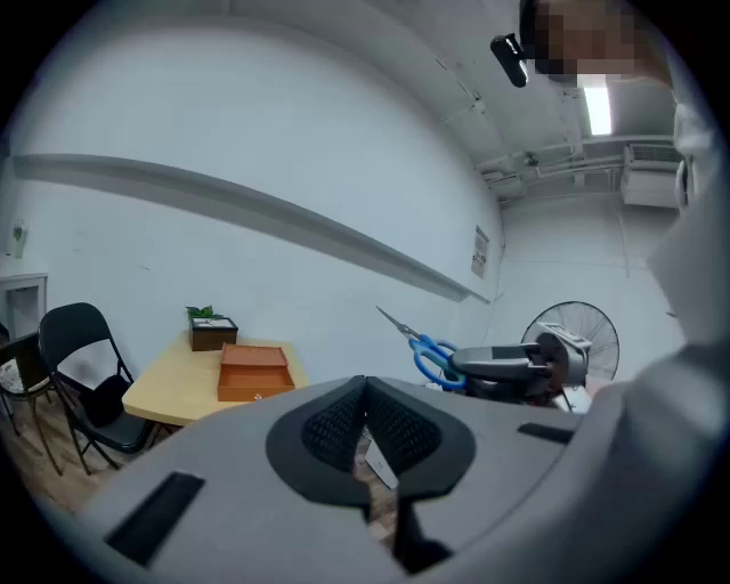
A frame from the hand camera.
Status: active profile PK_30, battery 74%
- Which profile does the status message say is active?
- The active profile is PK_30.
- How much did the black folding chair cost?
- I can't tell the chair's price from the photo.
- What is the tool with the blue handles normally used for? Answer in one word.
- Cutting
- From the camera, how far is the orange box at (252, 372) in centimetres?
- 53.7 centimeters
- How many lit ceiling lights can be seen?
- There is one lit ceiling light.
